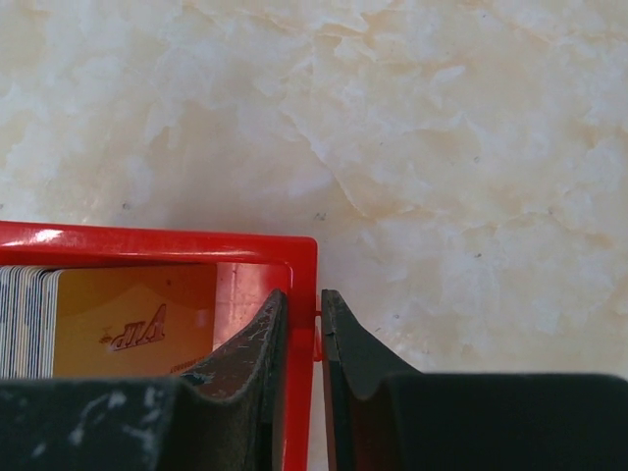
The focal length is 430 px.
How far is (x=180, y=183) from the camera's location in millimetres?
221

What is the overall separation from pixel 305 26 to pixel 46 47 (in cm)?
13.5

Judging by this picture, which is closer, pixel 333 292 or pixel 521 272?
pixel 333 292

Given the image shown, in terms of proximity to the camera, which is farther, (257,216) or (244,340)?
(257,216)

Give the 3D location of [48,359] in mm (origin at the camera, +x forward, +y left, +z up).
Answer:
(142, 89, -42)

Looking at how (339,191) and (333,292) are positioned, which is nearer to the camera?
(333,292)

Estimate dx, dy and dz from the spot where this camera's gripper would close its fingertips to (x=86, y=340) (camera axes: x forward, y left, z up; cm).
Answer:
(0.2, 7.9, -1.6)

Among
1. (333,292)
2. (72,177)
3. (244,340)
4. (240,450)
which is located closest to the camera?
(240,450)

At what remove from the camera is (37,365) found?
0.142m

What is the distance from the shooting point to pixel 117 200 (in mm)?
220

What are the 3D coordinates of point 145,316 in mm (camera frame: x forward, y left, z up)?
(171, 68, -33)

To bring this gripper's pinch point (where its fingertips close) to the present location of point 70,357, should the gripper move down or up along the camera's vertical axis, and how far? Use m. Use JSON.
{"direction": "down", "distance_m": 0.021}

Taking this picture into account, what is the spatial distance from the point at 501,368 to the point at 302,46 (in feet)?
0.662

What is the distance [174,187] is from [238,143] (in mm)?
41

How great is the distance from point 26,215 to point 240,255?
145 millimetres

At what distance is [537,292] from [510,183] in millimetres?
61

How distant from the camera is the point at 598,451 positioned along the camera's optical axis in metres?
0.030

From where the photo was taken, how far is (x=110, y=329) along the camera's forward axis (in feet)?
0.519

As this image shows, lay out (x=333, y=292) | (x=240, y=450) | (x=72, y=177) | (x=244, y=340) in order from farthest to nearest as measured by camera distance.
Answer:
(x=72, y=177) > (x=333, y=292) > (x=244, y=340) > (x=240, y=450)

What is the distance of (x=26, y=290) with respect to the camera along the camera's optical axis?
0.140m

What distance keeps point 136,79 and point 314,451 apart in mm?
214

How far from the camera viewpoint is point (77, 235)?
0.469 feet

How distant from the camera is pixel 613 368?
0.744 ft

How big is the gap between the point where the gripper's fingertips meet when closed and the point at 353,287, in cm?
7.8

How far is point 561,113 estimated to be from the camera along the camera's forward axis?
0.746ft

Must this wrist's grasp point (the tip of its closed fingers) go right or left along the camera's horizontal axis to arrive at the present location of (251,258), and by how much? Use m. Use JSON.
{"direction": "left", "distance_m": 0.019}

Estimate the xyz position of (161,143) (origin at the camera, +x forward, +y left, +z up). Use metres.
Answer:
(0.221, 0.079, 0.048)
